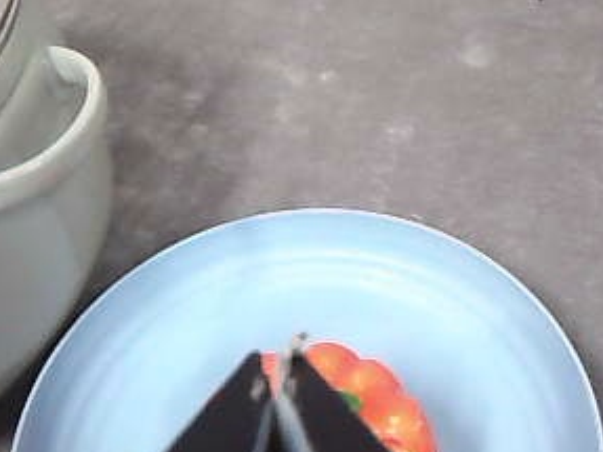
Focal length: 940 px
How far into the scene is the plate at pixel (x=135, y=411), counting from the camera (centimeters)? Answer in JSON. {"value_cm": 36.2}
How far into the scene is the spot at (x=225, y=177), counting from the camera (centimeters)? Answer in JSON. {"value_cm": 44.5}
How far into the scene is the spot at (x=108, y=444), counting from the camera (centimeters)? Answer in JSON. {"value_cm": 35.4}
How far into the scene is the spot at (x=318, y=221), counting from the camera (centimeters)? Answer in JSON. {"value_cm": 39.0}
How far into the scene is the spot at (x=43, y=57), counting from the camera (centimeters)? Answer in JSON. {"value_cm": 32.3}
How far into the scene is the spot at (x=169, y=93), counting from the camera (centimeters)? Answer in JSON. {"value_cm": 48.9}
